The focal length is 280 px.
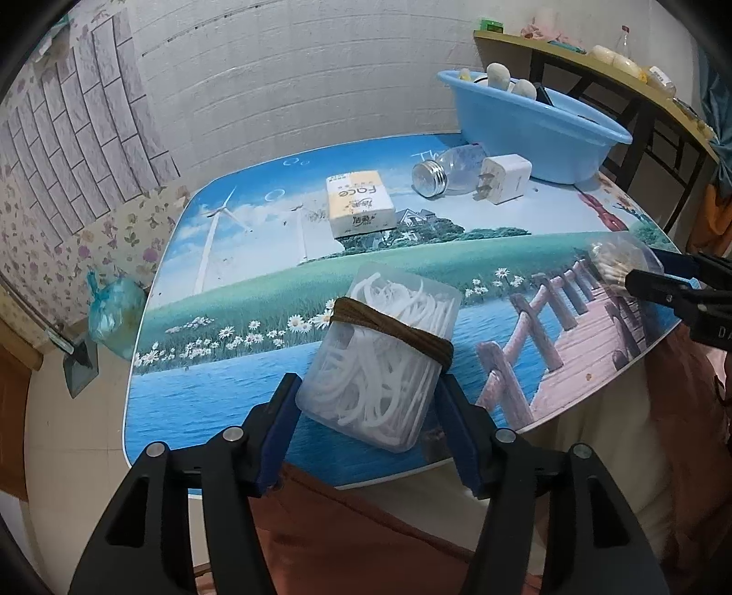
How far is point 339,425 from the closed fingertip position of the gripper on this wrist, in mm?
32

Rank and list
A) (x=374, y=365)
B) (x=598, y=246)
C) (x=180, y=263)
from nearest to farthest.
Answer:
(x=374, y=365) → (x=598, y=246) → (x=180, y=263)

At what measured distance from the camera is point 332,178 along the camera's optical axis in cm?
21.6

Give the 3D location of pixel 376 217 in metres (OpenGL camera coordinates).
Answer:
(0.006, 0.062, -0.191)

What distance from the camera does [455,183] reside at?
0.216 metres

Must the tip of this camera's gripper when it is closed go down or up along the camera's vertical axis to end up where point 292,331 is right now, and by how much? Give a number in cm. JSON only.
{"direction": "up", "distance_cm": 2.0}

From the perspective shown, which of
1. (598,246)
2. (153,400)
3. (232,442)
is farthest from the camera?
(598,246)

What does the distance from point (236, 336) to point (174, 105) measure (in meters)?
0.719

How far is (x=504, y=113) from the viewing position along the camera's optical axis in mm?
197

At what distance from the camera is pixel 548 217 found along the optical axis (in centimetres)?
20.9

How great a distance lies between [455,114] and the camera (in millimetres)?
686

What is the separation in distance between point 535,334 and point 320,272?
0.141 metres

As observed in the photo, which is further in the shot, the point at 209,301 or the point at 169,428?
the point at 209,301

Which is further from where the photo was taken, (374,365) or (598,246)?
(598,246)

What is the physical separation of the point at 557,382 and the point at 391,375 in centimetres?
9.6

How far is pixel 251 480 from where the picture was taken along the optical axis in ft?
0.191

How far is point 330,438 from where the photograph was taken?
12.1 cm

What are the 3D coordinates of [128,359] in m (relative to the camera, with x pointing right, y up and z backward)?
(-0.860, -0.192, -0.723)

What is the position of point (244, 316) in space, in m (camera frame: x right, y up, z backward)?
(-0.079, -0.007, -0.167)

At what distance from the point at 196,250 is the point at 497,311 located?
0.246 metres

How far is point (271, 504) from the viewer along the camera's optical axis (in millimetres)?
94

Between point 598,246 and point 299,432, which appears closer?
point 299,432

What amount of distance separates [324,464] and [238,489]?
0.070 metres

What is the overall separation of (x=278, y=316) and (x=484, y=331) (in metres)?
0.122

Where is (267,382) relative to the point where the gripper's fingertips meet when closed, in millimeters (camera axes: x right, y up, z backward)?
(-53, -6, -10)

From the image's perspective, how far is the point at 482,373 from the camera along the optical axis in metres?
0.133

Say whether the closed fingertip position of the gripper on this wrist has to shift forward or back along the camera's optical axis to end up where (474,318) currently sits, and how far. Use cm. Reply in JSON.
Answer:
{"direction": "forward", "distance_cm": 2.3}
